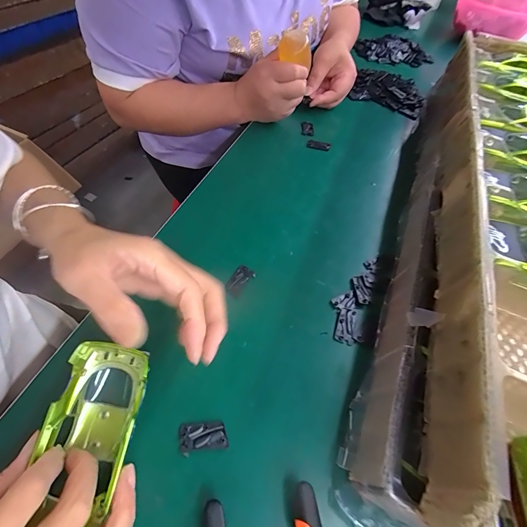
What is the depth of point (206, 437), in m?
0.220
